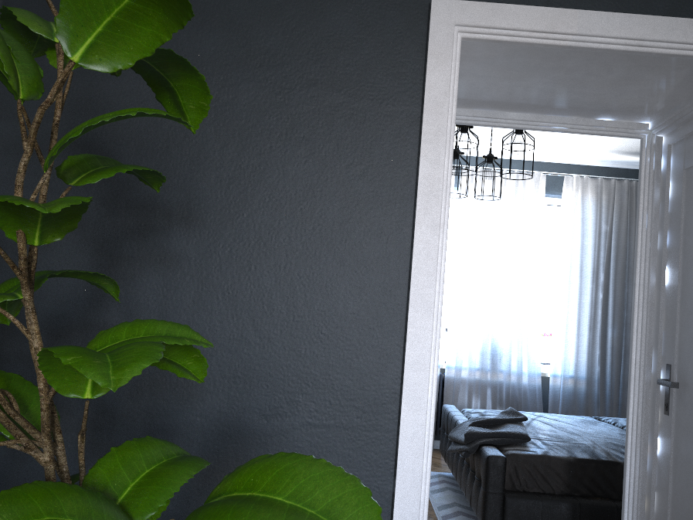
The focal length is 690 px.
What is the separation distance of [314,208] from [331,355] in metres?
0.45

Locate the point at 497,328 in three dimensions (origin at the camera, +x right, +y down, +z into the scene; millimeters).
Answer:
(1447, 660, 6548)

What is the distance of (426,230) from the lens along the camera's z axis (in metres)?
2.07

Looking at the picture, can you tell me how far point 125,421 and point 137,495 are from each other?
1136 mm

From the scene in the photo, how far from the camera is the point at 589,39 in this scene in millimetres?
2118

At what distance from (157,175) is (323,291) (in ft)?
2.91

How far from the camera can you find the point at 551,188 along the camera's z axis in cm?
691

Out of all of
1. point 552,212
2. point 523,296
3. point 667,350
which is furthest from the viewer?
point 552,212

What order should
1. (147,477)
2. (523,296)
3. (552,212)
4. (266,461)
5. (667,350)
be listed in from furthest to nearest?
(552,212)
(523,296)
(667,350)
(147,477)
(266,461)

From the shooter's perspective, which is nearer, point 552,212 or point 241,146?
point 241,146

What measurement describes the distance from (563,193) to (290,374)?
525cm

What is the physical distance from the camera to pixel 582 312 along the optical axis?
6.55m

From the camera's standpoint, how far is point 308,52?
7.06ft

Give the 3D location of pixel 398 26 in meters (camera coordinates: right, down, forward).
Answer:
(0.16, -0.73, 2.15)

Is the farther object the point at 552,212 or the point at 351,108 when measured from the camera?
the point at 552,212

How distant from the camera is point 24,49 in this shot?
1.07 meters

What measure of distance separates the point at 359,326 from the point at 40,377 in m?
1.18

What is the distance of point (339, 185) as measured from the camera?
2.12 metres

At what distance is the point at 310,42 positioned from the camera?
216cm

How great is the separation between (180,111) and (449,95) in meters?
1.05

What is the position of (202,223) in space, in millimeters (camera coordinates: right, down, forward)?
(-444, -112, 2119)

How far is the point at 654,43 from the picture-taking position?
83.2 inches

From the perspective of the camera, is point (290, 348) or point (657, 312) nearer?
point (290, 348)
